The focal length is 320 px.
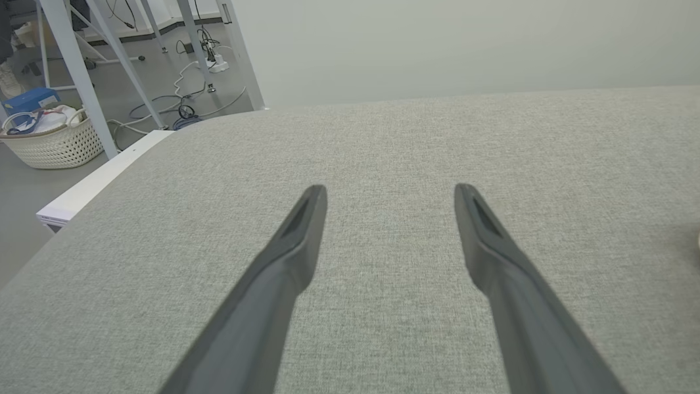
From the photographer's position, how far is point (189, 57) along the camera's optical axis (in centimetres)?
205.8

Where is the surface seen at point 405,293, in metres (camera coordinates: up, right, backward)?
(-0.058, 0.034, -0.196)

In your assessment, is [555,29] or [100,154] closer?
[555,29]

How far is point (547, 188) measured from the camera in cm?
23.6

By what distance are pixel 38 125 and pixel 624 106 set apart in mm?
1676

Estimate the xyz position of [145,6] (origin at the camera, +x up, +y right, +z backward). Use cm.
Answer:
(125.8, -135.4, -208.6)

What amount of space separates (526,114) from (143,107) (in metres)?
1.715

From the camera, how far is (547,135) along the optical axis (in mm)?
287

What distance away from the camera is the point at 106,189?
376mm

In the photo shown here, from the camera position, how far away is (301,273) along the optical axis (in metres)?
0.082

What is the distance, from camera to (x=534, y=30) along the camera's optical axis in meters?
0.532

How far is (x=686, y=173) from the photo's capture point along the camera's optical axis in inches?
8.77

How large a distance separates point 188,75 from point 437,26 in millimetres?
1676

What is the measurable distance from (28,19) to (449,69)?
8.600 ft

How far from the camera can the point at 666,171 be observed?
0.227 meters

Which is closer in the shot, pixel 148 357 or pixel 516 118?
pixel 148 357

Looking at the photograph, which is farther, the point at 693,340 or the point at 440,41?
the point at 440,41
